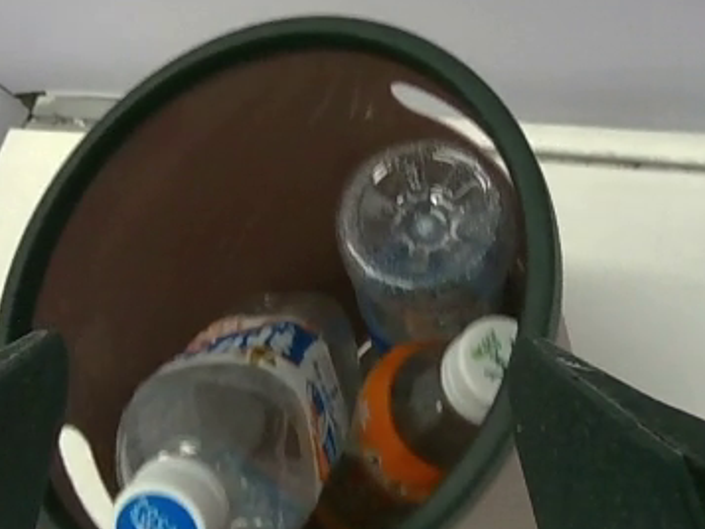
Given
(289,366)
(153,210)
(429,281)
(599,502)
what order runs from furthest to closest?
(153,210)
(289,366)
(429,281)
(599,502)

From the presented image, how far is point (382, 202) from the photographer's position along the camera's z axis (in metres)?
0.277

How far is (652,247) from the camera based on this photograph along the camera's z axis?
17.58 inches

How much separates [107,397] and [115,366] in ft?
0.045

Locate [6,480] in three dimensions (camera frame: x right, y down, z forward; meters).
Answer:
(-0.053, 0.033, 0.116)

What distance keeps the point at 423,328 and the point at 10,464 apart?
17.5 cm

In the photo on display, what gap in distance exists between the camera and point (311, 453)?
27.0cm

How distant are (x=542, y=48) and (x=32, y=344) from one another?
1.211 feet

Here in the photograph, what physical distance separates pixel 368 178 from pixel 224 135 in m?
0.064

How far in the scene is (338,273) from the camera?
0.377 m

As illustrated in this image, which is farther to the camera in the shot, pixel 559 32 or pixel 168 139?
pixel 559 32

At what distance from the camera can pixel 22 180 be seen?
67.3cm

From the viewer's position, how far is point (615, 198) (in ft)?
1.530

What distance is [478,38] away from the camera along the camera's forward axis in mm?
444

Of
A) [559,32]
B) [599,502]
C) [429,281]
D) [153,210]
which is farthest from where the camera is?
[559,32]

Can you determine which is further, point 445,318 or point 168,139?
point 168,139

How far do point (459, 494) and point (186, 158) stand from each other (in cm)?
17.6

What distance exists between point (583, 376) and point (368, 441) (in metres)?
0.169

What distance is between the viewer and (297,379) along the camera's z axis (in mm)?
285

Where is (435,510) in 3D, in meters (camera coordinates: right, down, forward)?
(0.020, 0.060, 0.193)

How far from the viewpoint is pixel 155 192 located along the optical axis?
308mm

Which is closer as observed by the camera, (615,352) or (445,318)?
(445,318)

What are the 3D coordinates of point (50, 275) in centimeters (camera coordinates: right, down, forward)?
(-11.4, 0.4, 28.6)
